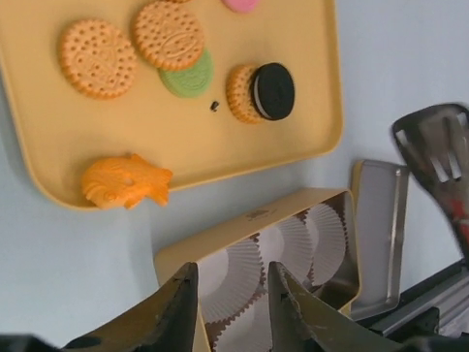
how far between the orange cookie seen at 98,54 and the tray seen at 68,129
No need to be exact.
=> 5 cm
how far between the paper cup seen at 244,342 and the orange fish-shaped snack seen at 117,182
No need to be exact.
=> 17 cm
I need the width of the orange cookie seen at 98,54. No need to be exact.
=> 5 cm
